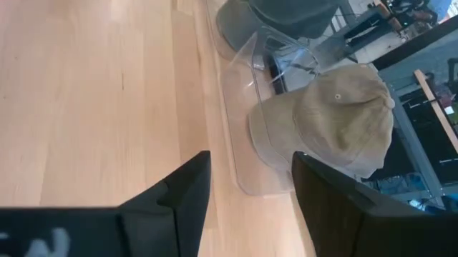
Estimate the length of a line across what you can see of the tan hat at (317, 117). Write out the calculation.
Actual size ≈ 21.5 cm
Edge pixels: (250, 112), (393, 123)
Apparent size = √((393 − 250)² + (123 − 112)²) = 143 px
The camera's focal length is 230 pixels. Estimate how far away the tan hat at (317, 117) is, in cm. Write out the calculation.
Distance from the camera = focal length × actual size / apparent size = 230 × 21.5 / 143 = 34.6 cm
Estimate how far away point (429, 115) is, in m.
2.325
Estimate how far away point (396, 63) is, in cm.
409.7
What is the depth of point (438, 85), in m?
2.425
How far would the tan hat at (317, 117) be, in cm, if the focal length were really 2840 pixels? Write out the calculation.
Distance from the camera = focal length × actual size / apparent size = 2840 × 21.5 / 143 = 427.0 cm
